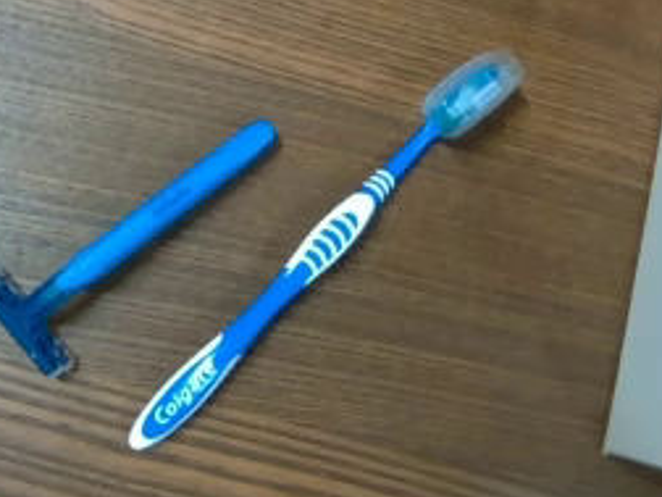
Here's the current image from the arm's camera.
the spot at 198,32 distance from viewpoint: 31 cm.
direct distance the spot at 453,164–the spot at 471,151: 1 cm.
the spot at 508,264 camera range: 32 cm.
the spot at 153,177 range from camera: 30 cm.
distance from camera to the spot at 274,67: 31 cm.
